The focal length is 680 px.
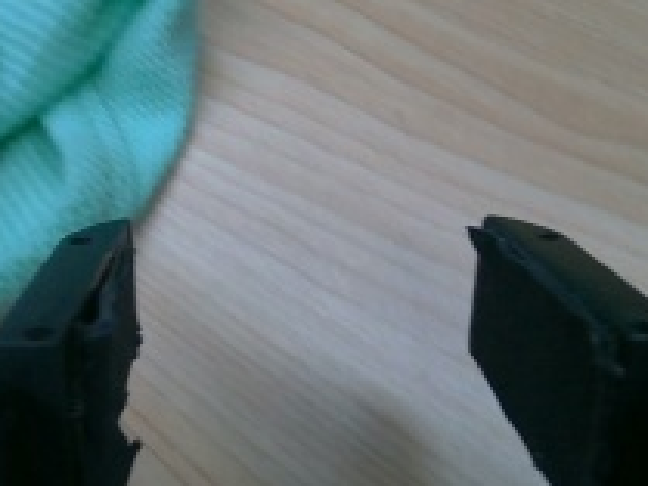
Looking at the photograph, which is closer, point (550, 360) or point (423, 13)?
point (550, 360)

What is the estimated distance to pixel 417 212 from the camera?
148 millimetres

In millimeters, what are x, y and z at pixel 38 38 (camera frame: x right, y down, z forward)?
(-60, -43, 134)

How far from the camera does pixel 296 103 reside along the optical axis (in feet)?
0.52

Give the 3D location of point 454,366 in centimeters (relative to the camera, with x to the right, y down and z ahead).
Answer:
(2.4, 2.4, 13.3)

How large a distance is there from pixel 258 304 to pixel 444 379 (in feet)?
0.12

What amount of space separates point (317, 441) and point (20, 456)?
65 mm

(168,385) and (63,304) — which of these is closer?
(63,304)

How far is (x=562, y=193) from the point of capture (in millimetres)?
154

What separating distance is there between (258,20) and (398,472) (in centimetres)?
11.4

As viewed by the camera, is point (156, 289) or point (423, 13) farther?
point (423, 13)

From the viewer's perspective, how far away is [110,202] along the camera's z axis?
0.13 metres

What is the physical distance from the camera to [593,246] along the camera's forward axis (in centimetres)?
14.9

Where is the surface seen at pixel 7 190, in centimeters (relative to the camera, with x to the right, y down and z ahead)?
(-6.6, -1.1, 13.3)

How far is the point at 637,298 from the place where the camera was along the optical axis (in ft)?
0.25

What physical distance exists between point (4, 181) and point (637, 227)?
0.442 ft

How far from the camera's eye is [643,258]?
148 millimetres

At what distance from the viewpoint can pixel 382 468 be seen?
12.2cm

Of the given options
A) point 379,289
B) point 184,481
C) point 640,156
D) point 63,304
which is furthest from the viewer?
point 640,156

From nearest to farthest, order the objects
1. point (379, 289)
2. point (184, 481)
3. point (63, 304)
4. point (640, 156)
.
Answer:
point (63, 304)
point (184, 481)
point (379, 289)
point (640, 156)

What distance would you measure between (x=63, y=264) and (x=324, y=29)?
0.366 feet

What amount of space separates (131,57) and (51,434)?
100 mm

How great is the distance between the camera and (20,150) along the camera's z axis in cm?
13.9
